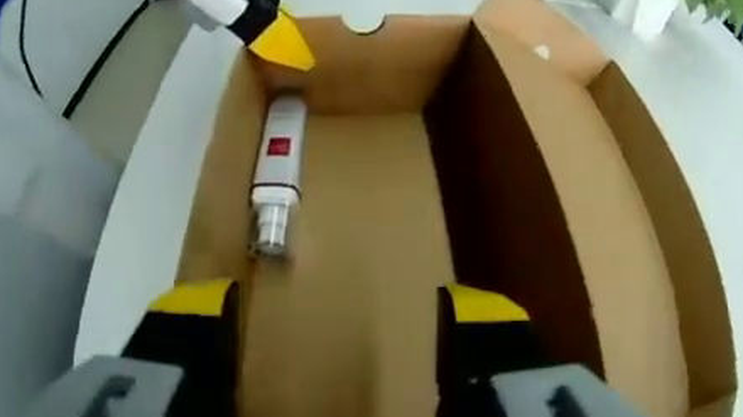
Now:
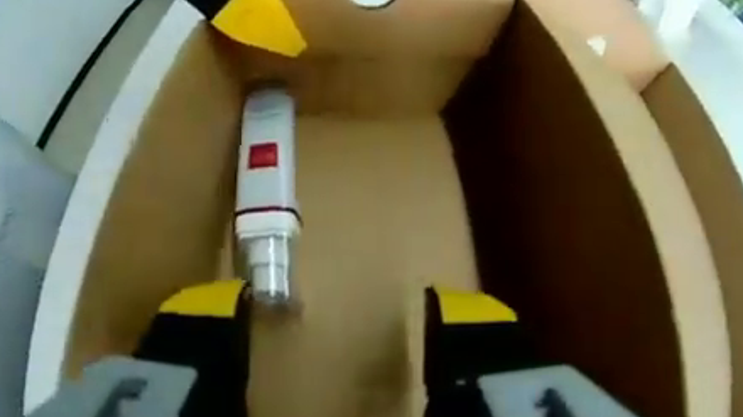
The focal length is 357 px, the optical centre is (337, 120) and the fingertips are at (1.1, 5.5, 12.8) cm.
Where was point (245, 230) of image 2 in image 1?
[258, 197]
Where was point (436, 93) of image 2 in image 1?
[416, 95]
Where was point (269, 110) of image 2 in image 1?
[287, 112]
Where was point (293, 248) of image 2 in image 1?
[291, 214]
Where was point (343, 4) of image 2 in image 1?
[342, 31]
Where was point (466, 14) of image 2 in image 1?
[433, 36]
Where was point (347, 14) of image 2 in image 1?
[345, 39]
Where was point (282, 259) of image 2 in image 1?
[282, 221]
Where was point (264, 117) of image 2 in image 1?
[283, 117]
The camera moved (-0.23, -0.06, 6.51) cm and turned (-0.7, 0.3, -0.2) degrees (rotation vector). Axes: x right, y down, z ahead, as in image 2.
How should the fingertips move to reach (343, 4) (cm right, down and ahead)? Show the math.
Match in image 1: (342, 31)
Lens distortion: too large to triangulate
Depth ≈ 17.0 cm
Right of the camera ≈ 0.3 cm
Down from the camera ≈ -5.8 cm
From the fingertips = (right, down, depth) − fingertips = (0.3, -5.8, 17.0) − (1.1, 5.5, 12.8) = (-0.8, -11.3, 4.2) cm
If I closed now, would that point be between the fingertips? no
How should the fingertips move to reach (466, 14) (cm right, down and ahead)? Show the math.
Match in image 1: (433, 36)
Lens distortion: too large to triangulate
Depth ≈ 17.0 cm
Right of the camera ≈ 6.7 cm
Down from the camera ≈ -5.5 cm
From the fingertips = (right, down, depth) − fingertips = (6.7, -5.5, 17.0) − (1.1, 5.5, 12.8) = (5.6, -11.0, 4.2) cm
If I closed now, would that point be between the fingertips? no
